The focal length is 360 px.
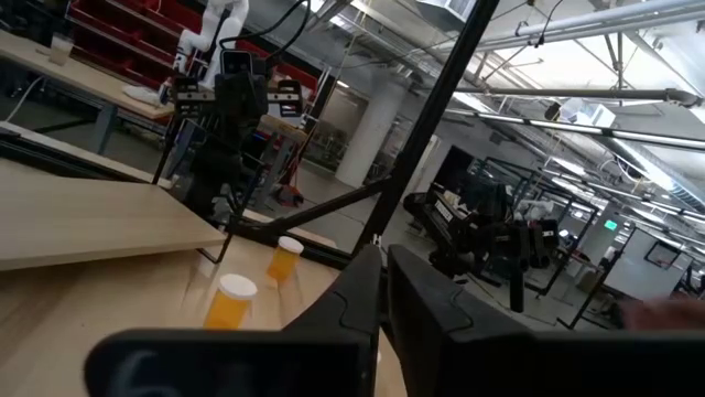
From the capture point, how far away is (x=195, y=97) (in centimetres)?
50.5

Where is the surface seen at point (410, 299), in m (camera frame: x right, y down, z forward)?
(0.012, 0.022, 0.080)

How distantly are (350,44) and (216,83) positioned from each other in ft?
16.342

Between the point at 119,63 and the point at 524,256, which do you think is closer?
the point at 524,256

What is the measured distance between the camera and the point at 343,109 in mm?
5103

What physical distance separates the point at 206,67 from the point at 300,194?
2281 mm

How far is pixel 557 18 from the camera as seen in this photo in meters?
3.532

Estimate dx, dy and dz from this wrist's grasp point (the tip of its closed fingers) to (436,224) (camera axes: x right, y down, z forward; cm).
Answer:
(18.2, 3.4, 72.8)

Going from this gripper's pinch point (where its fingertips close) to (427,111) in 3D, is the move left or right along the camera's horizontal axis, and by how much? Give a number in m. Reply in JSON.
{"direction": "right", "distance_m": 0.146}

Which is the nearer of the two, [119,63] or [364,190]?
[364,190]

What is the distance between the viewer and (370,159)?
529.7cm

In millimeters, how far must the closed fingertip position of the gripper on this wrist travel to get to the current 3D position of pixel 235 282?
353

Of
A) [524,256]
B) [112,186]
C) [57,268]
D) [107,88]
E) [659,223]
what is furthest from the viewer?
[659,223]

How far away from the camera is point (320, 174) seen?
5.181 meters

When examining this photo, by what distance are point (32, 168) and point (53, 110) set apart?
11.916 feet

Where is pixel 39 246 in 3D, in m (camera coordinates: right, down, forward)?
(-0.313, 0.044, 0.350)

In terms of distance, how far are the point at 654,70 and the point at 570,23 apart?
103.5 cm

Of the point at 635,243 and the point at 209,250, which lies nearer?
the point at 209,250

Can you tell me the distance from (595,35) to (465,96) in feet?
6.945

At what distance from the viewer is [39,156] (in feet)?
1.975

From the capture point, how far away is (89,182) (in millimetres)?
533

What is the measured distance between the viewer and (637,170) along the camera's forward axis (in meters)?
4.738

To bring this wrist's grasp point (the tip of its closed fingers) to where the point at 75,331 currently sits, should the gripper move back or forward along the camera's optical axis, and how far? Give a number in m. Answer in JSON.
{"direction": "forward", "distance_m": 0.226}

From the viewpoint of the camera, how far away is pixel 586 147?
191.70 inches

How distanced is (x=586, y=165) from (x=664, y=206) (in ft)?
3.327

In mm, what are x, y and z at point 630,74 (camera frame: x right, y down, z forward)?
(2895, -1337, 3700)

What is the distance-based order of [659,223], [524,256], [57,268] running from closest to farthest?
[57,268]
[524,256]
[659,223]
